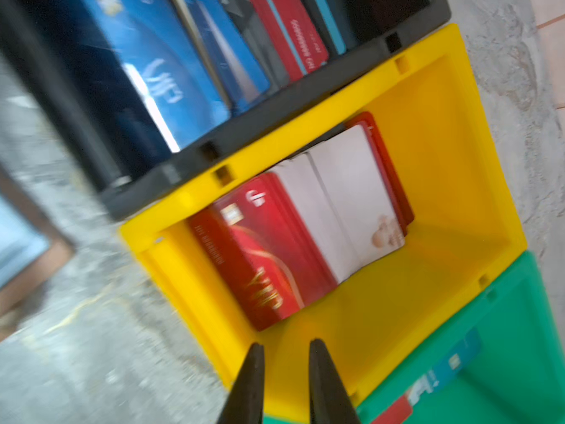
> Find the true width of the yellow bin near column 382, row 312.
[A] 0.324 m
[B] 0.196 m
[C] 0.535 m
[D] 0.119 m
D
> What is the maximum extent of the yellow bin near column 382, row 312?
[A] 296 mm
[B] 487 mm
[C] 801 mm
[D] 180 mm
D
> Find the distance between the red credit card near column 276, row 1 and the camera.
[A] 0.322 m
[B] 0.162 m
B
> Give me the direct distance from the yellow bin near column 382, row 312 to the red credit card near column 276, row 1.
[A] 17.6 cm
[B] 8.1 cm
A
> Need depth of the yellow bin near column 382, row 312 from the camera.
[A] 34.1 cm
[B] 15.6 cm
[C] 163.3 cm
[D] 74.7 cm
B
